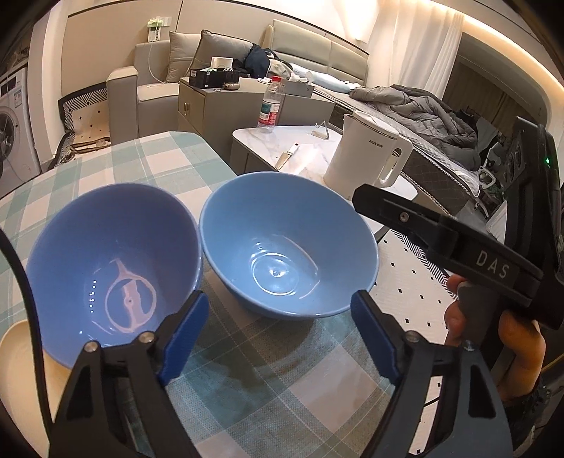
Looking through the camera, the checked worktop at (x=267, y=380) is about 16.8 centimetres away.
The difference in camera distance, point (x=247, y=104) minus point (x=401, y=227), is 62.7 centimetres.
Looking through the camera, point (x=147, y=217) is about 17.7 centimetres away.
The direct distance between point (x=379, y=210) and the checked worktop at (x=267, y=380) works out to 17.3 centimetres.
Of the two, point (x=174, y=107) and point (x=106, y=252), the one nearest the camera is point (x=106, y=252).
Relative to the camera, point (x=129, y=97) sits at a depth of 79.3 centimetres.
